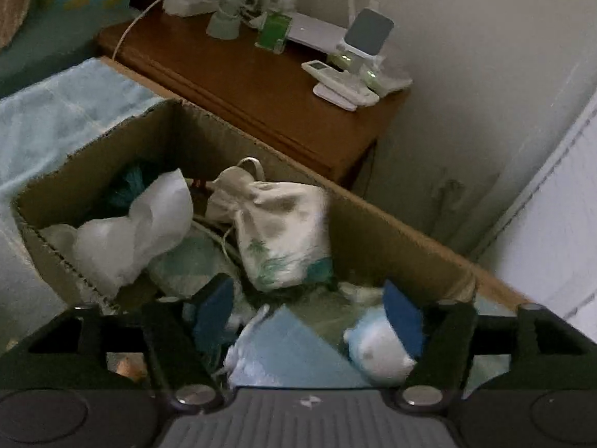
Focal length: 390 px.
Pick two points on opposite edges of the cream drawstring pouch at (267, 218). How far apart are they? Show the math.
Actual span ≈ 6.3 cm
Edge pixels: (265, 180), (272, 289)
Span in the image = √((272 - 265)² + (289 - 180)²) = 109 px
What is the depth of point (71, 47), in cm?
52.4
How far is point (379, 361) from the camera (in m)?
0.182
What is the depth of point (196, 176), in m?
0.262
